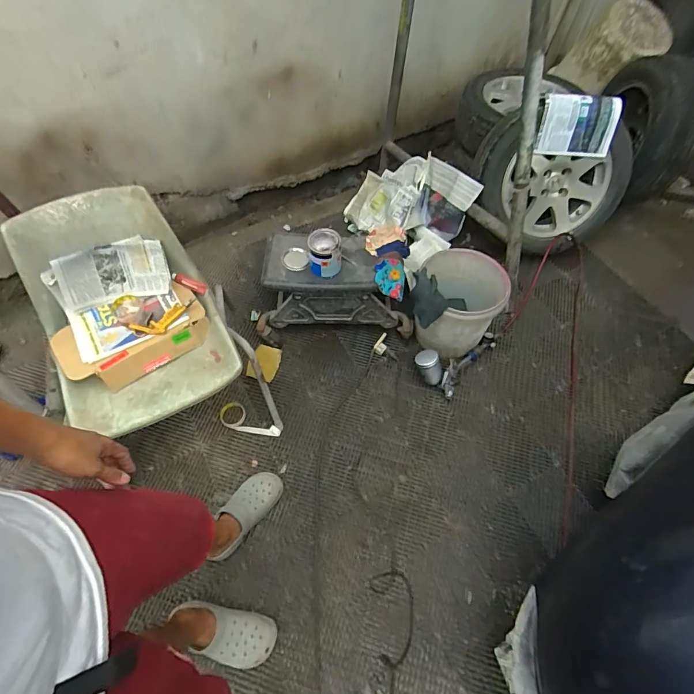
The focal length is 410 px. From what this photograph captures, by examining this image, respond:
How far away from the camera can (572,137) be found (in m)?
1.389

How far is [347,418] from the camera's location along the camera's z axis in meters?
1.403

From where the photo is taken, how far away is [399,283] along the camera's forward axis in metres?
1.296

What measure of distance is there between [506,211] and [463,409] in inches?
29.76

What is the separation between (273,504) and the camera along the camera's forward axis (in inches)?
48.17

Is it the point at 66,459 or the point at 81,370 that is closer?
the point at 66,459

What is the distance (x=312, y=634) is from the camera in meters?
1.104

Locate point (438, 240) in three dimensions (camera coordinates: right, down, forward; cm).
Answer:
(37.8, -44.3, 169.8)

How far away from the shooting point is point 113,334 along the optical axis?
1117 mm

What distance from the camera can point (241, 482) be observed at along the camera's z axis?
1303 mm

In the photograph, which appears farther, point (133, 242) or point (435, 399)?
point (435, 399)

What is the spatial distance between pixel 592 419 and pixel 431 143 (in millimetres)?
1632

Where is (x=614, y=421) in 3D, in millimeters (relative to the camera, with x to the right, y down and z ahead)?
(913, 253, 1402)

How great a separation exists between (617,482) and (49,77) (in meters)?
2.050

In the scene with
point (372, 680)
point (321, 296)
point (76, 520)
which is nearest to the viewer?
point (76, 520)

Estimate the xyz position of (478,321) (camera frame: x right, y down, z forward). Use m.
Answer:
(0.407, -0.079, 1.268)

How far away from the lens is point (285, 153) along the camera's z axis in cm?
189.5

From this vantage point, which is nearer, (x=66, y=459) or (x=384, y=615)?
(x=66, y=459)

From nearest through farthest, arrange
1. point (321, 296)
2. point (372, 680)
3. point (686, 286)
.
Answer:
1. point (372, 680)
2. point (321, 296)
3. point (686, 286)

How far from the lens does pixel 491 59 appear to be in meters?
2.165

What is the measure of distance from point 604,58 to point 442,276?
1.266 metres

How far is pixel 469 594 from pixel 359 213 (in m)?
1.413

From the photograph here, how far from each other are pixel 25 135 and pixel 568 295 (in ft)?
6.581
